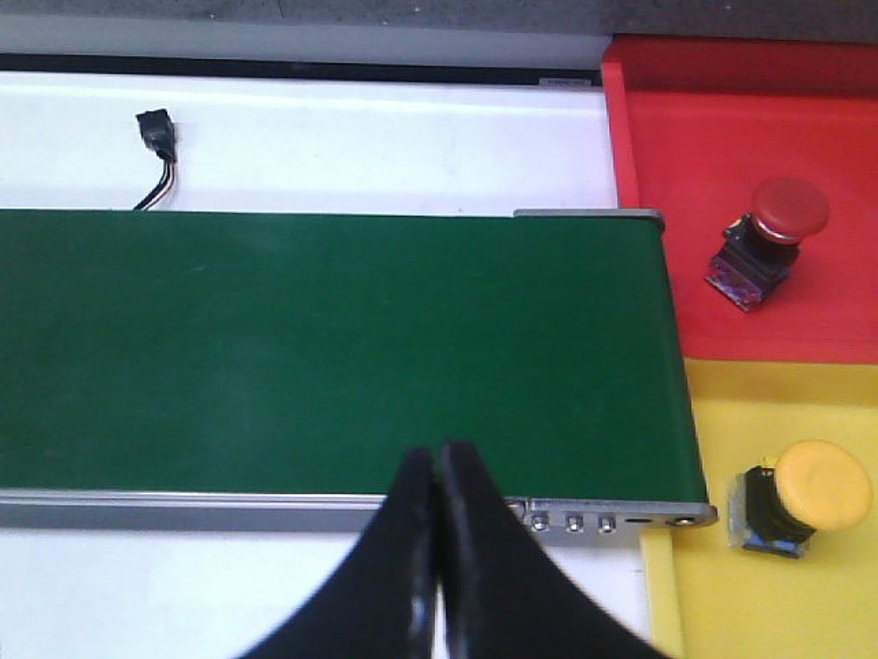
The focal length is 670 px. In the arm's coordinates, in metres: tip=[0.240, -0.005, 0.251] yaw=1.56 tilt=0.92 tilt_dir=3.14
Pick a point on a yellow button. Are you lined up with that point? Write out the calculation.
Yellow button: pixel (825, 488)
Going straight down, the gripper lands at: (462, 654)
Error right in the image ≈ 0.148 m
Error up in the image ≈ 0.050 m
Image right, in the arm's axes = (cos(yaw), sin(yaw)) = (cos(1.56), sin(1.56)) = (0.011, 1.000)
Image up, in the arm's axes = (-sin(yaw), cos(yaw)) = (-1.000, 0.011)
Move = error right × image right + error up × image up = 0.148 × (0.011, 1.000) + 0.050 × (-1.000, 0.011) = (-0.048, 0.149) m
Goal = tip + move = (0.240, -0.005) + (-0.048, 0.149) = (0.192, 0.144) m
Distance to move = √((-0.048)² + 0.149²) = 0.157 m
Lined up (within 0.02 m)? 0.157 ≥ 0.02, so no
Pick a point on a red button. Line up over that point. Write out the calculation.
Red button: pixel (790, 209)
Going straight down, the gripper lands at: (462, 654)
Error right in the image ≈ 0.175 m
Error up in the image ≈ 0.192 m
Image right, in the arm's axes = (cos(yaw), sin(yaw)) = (cos(1.56), sin(1.56)) = (0.011, 1.000)
Image up, in the arm's axes = (-sin(yaw), cos(yaw)) = (-1.000, 0.011)
Move = error right × image right + error up × image up = 0.175 × (0.011, 1.000) + 0.192 × (-1.000, 0.011) = (-0.190, 0.177) m
Goal = tip + move = (0.240, -0.005) + (-0.190, 0.177) = (0.050, 0.172) m
Distance to move = √((-0.190)² + 0.177²) = 0.260 m
Lined up before moving (within 0.02 m)? 0.260 ≥ 0.02, so no
